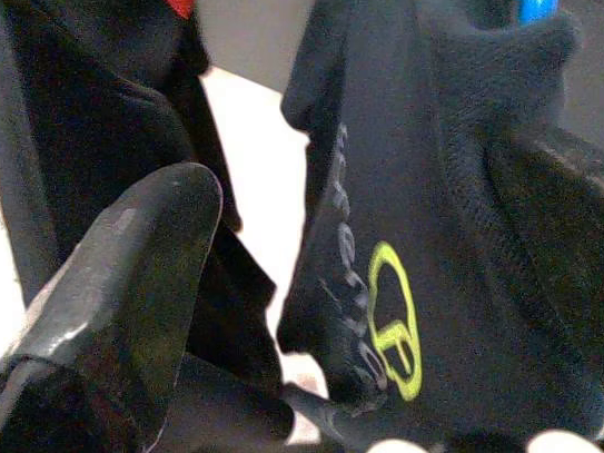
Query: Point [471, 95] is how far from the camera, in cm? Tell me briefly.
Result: Maybe 9.4 centimeters.
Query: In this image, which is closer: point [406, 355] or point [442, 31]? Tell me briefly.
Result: The nearer one is point [442, 31].
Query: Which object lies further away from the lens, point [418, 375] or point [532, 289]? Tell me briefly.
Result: The more distant is point [418, 375].
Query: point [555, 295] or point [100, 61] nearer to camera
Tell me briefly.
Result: The nearer one is point [555, 295].
